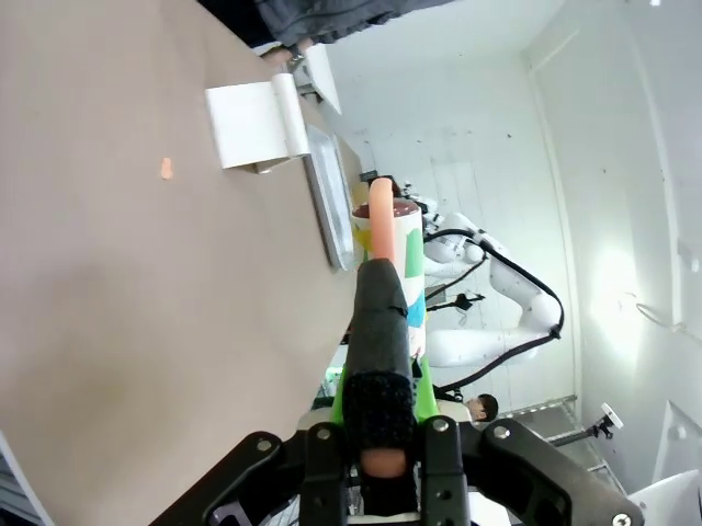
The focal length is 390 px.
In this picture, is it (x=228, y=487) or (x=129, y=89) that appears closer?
(x=228, y=487)

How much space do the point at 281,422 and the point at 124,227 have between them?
12.07 inches

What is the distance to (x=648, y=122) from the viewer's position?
6.152 feet

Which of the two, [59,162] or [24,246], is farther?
[59,162]

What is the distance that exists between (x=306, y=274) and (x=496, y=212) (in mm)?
3751

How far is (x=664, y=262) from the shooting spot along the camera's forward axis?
6.763ft

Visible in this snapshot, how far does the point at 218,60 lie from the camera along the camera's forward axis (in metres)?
0.457

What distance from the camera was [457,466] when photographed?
89 millimetres

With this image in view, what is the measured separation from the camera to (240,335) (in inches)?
16.06

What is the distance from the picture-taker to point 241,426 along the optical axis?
366 millimetres

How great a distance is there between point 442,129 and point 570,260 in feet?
6.445

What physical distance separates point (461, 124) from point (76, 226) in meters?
4.289

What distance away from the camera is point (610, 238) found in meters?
2.821

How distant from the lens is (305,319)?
649 millimetres

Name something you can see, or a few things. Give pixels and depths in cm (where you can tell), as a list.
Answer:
- small orange scrap [166,168]: 31.4 cm
- folded white stand [246,125]: 43.8 cm
- metal tray [324,197]
- roller [382,219]: 17.8 cm

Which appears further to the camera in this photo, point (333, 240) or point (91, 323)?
point (333, 240)

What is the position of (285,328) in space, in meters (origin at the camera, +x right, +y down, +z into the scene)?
(-0.102, 0.062, 0.543)

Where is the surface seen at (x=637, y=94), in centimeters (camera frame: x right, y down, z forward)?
(179.4, -121.4, 189.2)
